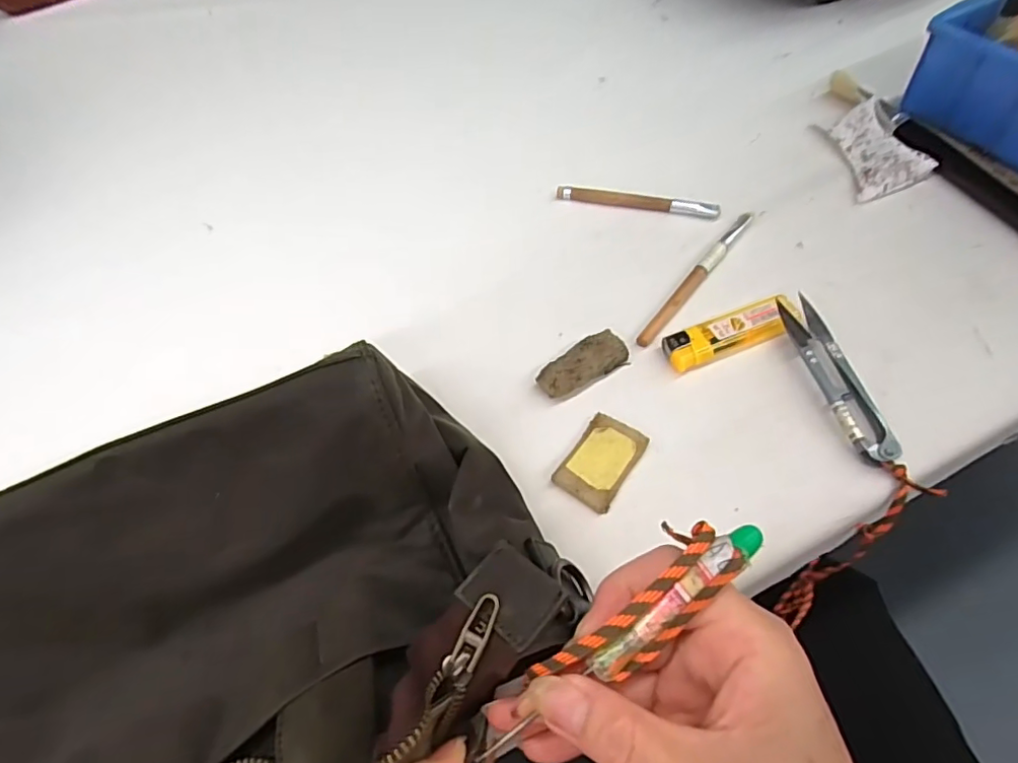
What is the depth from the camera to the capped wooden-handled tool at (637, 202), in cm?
39.5
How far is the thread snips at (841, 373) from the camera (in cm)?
30.2
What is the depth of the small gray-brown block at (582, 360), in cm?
31.8
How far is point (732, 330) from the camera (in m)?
0.316
